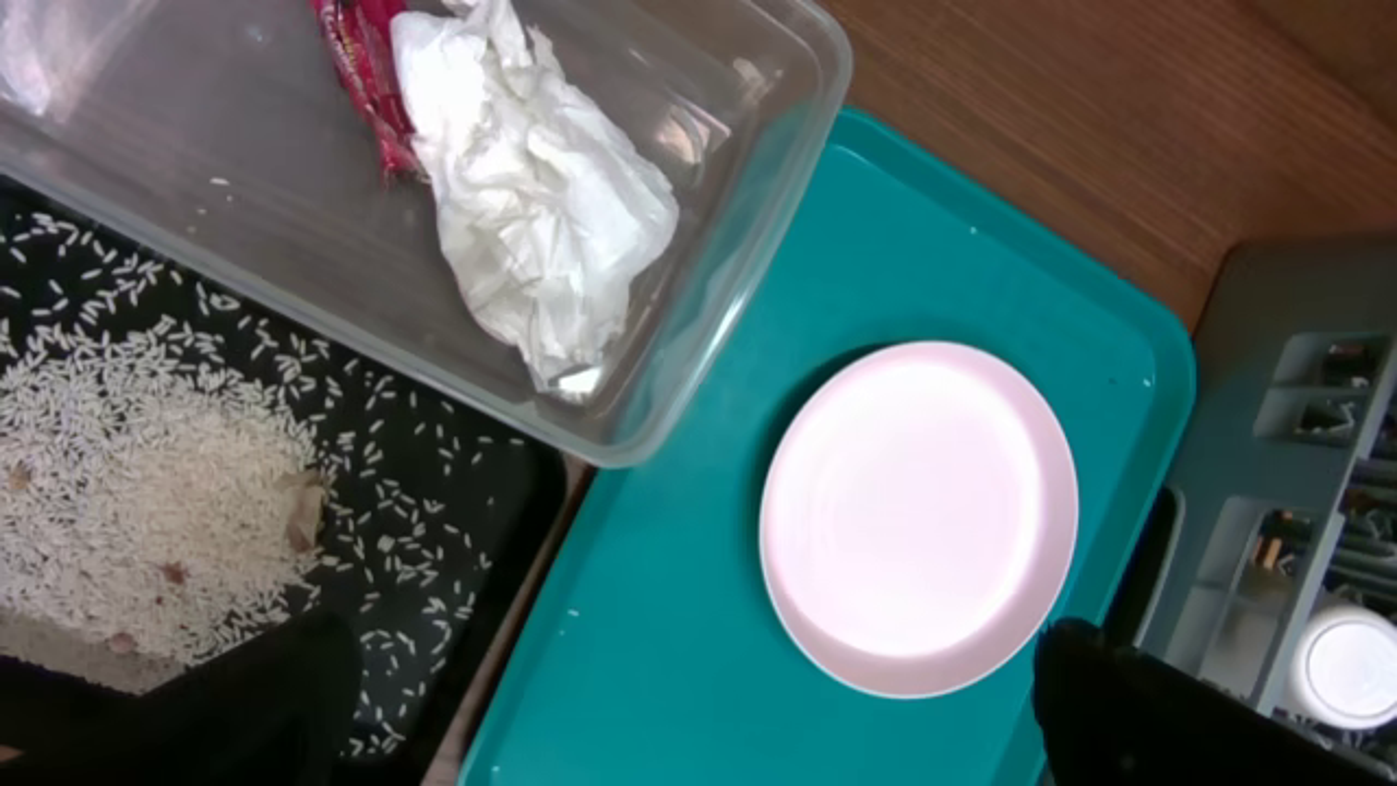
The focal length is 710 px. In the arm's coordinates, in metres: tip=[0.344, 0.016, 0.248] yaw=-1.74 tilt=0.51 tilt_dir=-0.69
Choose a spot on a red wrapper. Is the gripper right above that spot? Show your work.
Red wrapper: pixel (372, 40)
Going straight down, the gripper lands at: (557, 453)
Gap right in the image ≈ -0.075 m
Gap up in the image ≈ 0.166 m
Image right, in the arm's axes = (cos(yaw), sin(yaw)) = (cos(-1.74), sin(-1.74)) = (-0.168, -0.986)
Image up, in the arm's axes = (-sin(yaw), cos(yaw)) = (0.986, -0.168)
Move = gap right * image right + gap up * image up = -0.075 * (-0.168, -0.986) + 0.166 * (0.986, -0.168) = (0.176, 0.046) m
Goal = tip + move = (0.344, 0.016) + (0.176, 0.046) = (0.520, 0.062) m
Distance to move = sqrt(0.176^2 + 0.046^2) = 0.182 m
Lined up (within 0.02 m)? 0.182 >= 0.02, so no
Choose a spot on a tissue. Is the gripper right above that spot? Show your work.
Tissue: pixel (555, 204)
Going straight down, the gripper lands at: (557, 453)
Gap right in the image ≈ -0.004 m
Gap up in the image ≈ 0.110 m
Image right, in the arm's axes = (cos(yaw), sin(yaw)) = (cos(-1.74), sin(-1.74)) = (-0.168, -0.986)
Image up, in the arm's axes = (-sin(yaw), cos(yaw)) = (0.986, -0.168)
Move = gap right * image right + gap up * image up = -0.004 * (-0.168, -0.986) + 0.110 * (0.986, -0.168) = (0.109, -0.015) m
Goal = tip + move = (0.344, 0.016) + (0.109, -0.015) = (0.453, 0.001) m
Distance to move = sqrt(0.109^2 + (-0.015)^2) = 0.110 m
Lined up (within 0.02 m)? 0.110 >= 0.02, so no
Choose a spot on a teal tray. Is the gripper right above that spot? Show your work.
Teal tray: pixel (662, 688)
Going straight down, the gripper lands at: (557, 453)
Gap right in the image ≈ 0.054 m
Gap up in the image ≈ -0.121 m
Image right, in the arm's axes = (cos(yaw), sin(yaw)) = (cos(-1.74), sin(-1.74)) = (-0.168, -0.986)
Image up, in the arm's axes = (-sin(yaw), cos(yaw)) = (0.986, -0.168)
Move = gap right * image right + gap up * image up = 0.054 * (-0.168, -0.986) + (-0.121) * (0.986, -0.168) = (-0.128, -0.033) m
Goal = tip + move = (0.344, 0.016) + (-0.128, -0.033) = (0.216, -0.017) m
Distance to move = sqrt((-0.128)^2 + (-0.033)^2) = 0.132 m
Lined up (within 0.02 m)? 0.132 >= 0.02, so no
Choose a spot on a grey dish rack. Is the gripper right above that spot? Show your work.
Grey dish rack: pixel (1282, 477)
Going straight down, the gripper lands at: (557, 453)
Gap right in the image ≈ 0.363 m
Gap up in the image ≈ -0.011 m
Image right, in the arm's axes = (cos(yaw), sin(yaw)) = (cos(-1.74), sin(-1.74)) = (-0.168, -0.986)
Image up, in the arm's axes = (-sin(yaw), cos(yaw)) = (0.986, -0.168)
Move = gap right * image right + gap up * image up = 0.363 * (-0.168, -0.986) + (-0.011) * (0.986, -0.168) = (-0.072, -0.356) m
Goal = tip + move = (0.344, 0.016) + (-0.072, -0.356) = (0.272, -0.340) m
Distance to move = sqrt((-0.072)^2 + (-0.356)^2) = 0.363 m
Lined up (within 0.02 m)? 0.363 >= 0.02, so no
